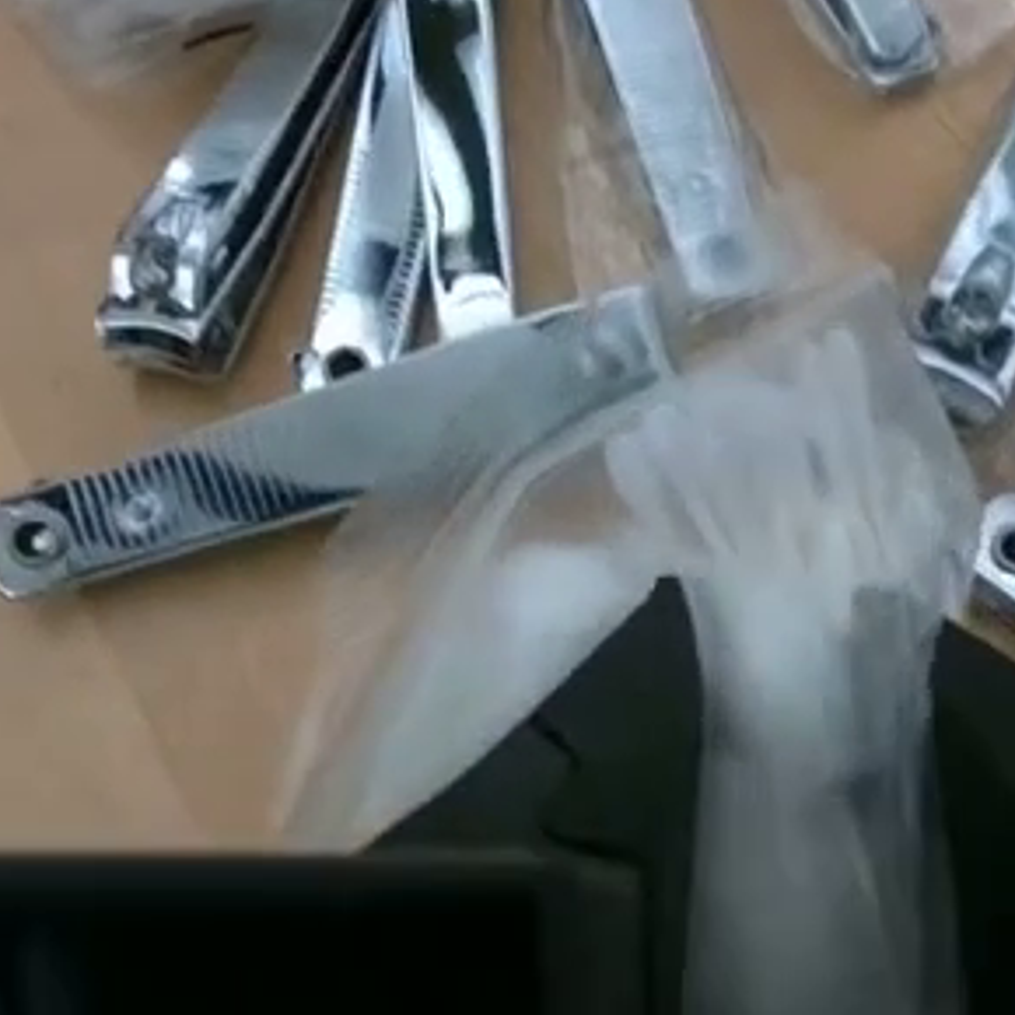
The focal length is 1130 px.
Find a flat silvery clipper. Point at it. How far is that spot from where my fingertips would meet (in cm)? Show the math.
Where the fingertips would meet: at (769, 620), depth ~ 10.9 cm
Flat silvery clipper: at (288, 453), depth ~ 12.7 cm
Forward = object depth - fingertip depth = 12.7 - 10.9 = 1.8 cm
Right of the fingertips ~ -5.2 cm
Down from the fingertips ~ -1.6 cm
Straight-line distance = sqrt(forward**2 + right**2 + down**2) = sqrt(1.8**2 + (-5.2)**2 + (-1.6)**2) = 5.7 cm
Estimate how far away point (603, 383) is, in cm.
13.0
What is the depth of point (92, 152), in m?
0.156
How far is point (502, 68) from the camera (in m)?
0.159
